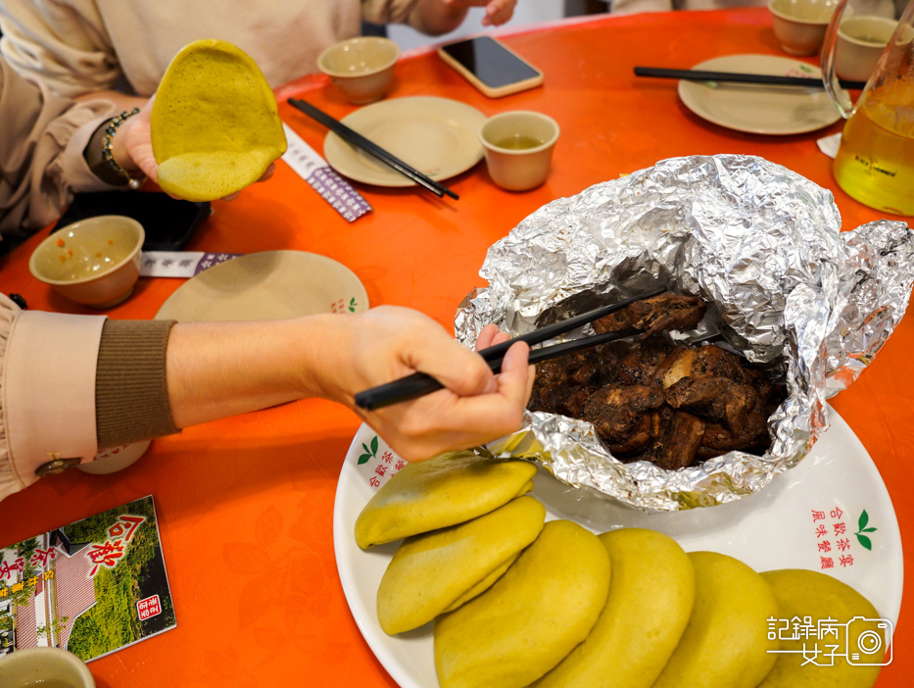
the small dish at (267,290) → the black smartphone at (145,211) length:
182 mm
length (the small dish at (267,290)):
174 mm
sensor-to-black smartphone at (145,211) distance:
697 mm
